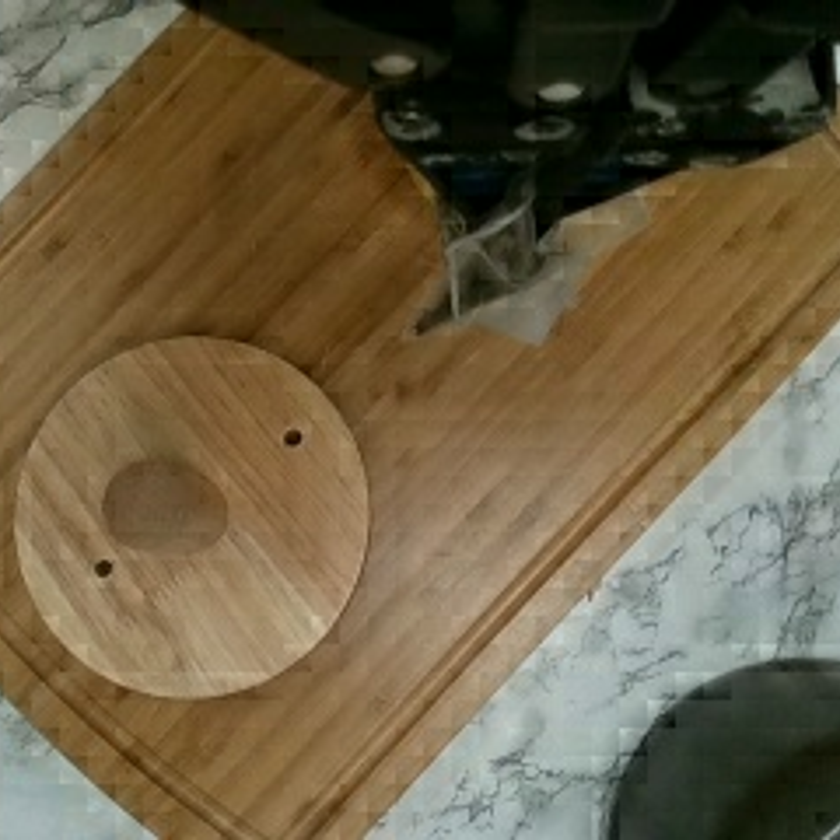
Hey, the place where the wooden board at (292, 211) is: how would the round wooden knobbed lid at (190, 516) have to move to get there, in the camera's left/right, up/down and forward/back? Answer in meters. Right 0.033 m; up 0.122 m; forward 0.089 m.
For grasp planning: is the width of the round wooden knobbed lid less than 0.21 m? Yes.
